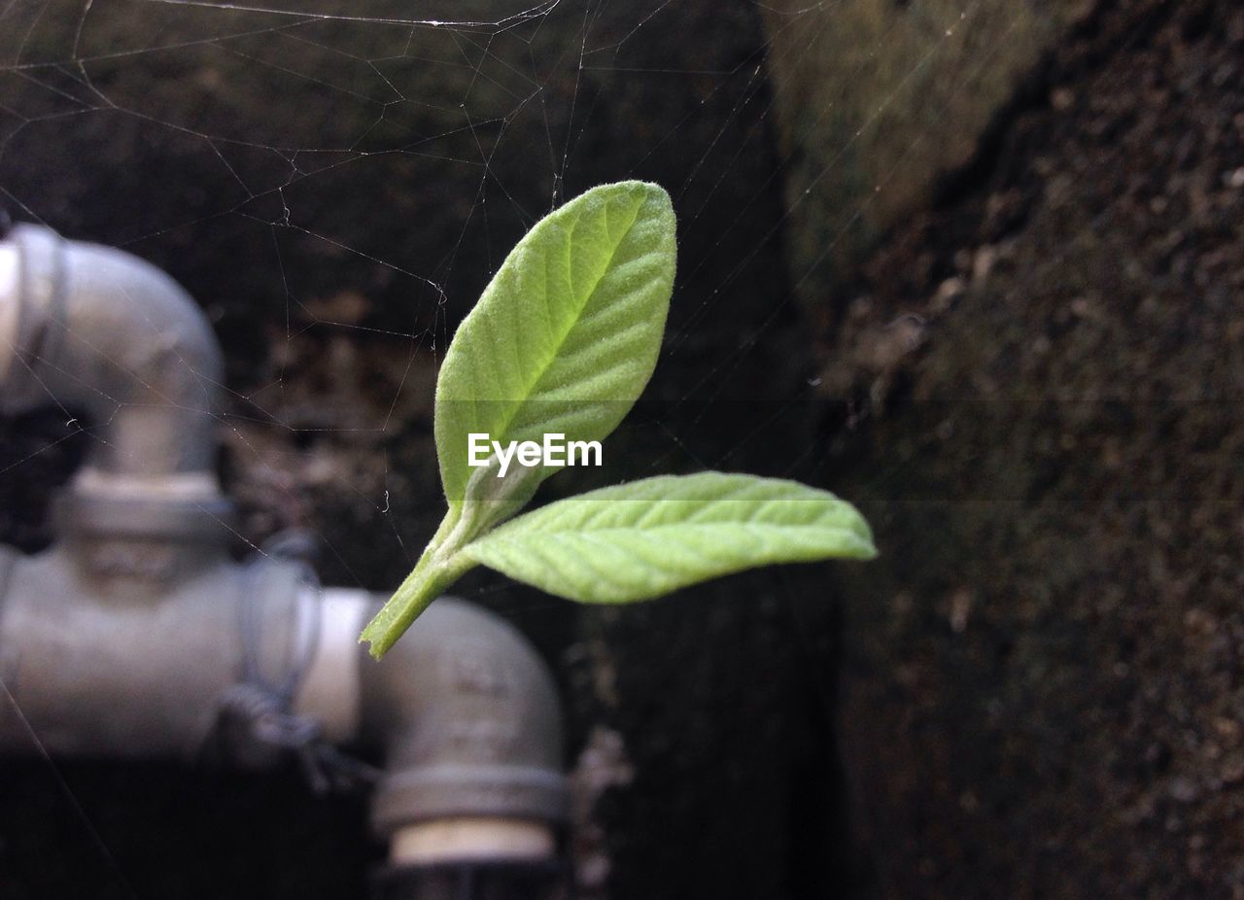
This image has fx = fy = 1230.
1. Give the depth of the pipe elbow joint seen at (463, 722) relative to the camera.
7.2 in.
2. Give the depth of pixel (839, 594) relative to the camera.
8.7 in.
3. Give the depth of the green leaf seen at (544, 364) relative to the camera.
3.6 in.
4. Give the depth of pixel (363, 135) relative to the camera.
5.9 in.
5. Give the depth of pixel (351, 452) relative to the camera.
8.0 in.
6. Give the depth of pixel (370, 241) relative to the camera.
7.4 in.
